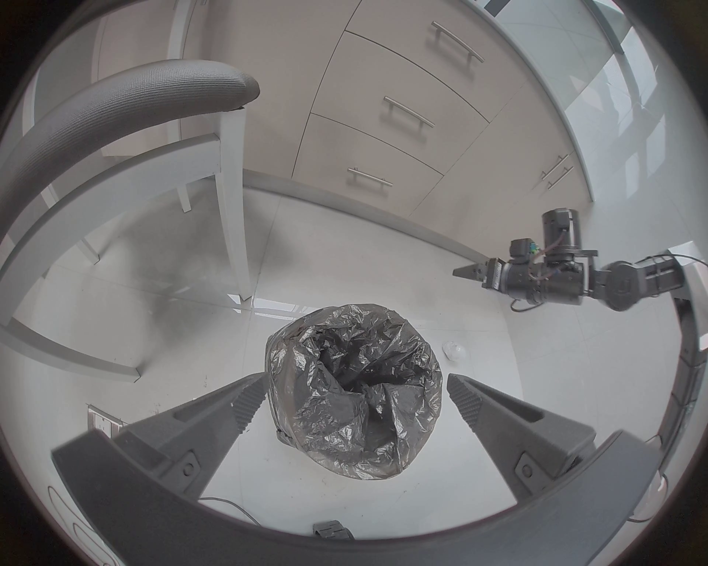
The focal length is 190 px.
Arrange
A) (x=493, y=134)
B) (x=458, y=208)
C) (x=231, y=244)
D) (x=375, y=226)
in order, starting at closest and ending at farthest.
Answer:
(x=231, y=244), (x=493, y=134), (x=458, y=208), (x=375, y=226)

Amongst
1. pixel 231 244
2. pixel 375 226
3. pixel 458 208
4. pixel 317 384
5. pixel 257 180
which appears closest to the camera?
pixel 317 384

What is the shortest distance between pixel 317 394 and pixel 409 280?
0.61m

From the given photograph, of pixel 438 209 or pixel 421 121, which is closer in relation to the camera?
pixel 421 121

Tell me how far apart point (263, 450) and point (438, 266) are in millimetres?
935

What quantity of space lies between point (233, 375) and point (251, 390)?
0.38 meters

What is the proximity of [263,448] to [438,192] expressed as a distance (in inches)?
34.98

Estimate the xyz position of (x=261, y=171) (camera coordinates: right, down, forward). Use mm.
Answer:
(-292, -357, 517)

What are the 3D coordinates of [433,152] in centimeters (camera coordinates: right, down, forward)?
(23.9, -39.6, 47.5)

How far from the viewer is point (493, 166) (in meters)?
0.49

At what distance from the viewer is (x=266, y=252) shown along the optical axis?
1.733 feet

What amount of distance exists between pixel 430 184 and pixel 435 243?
1.353 ft

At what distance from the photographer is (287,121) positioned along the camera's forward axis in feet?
1.29

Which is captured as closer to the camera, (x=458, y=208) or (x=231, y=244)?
(x=231, y=244)

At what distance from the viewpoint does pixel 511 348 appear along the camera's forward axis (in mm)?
863

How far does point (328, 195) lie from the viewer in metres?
0.67

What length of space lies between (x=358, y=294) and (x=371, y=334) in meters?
0.31

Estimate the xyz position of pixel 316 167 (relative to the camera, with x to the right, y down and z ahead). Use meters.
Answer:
(-0.113, -0.359, 0.526)

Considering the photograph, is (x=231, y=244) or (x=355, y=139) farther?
(x=355, y=139)

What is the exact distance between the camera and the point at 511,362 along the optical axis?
2.644 feet

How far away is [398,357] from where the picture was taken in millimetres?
294

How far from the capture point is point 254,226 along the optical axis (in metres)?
0.55

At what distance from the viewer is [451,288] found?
83.2 centimetres
